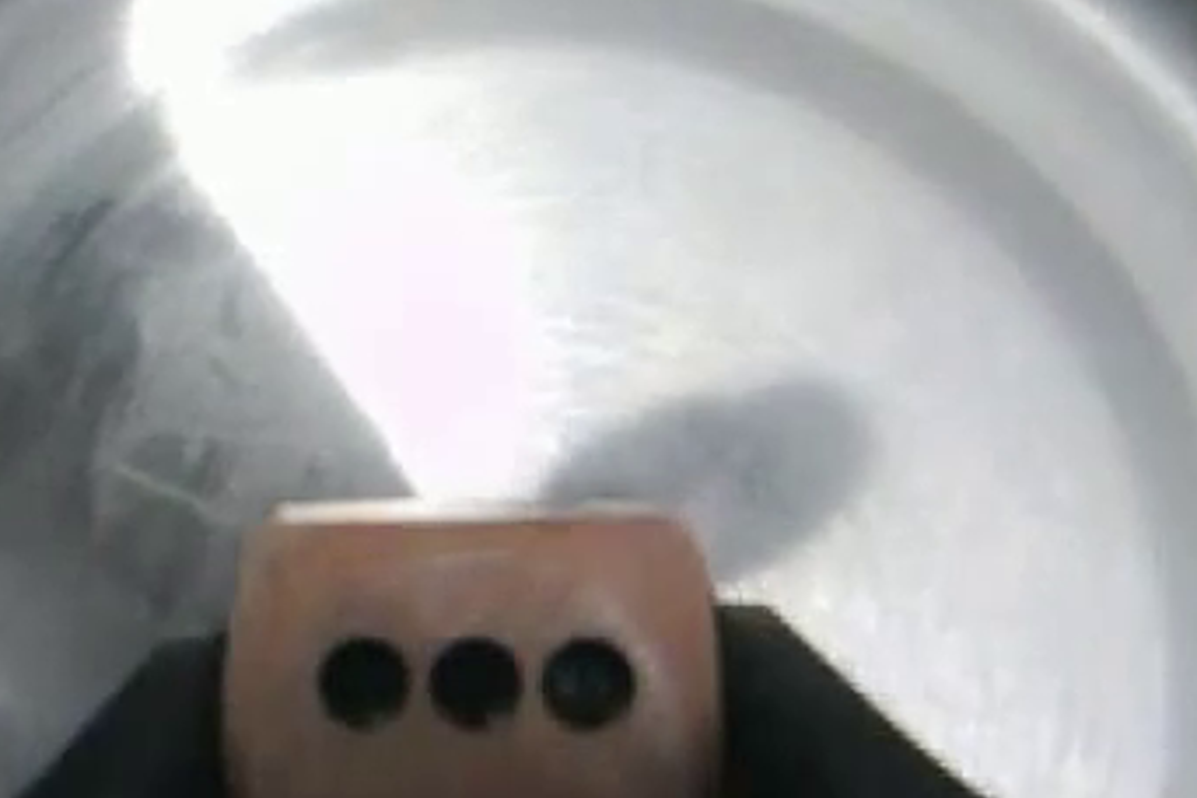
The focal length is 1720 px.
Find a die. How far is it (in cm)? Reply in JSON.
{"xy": [467, 701], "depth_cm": 10.5}
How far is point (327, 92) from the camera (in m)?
0.15
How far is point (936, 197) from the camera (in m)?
0.14
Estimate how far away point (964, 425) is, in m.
0.14
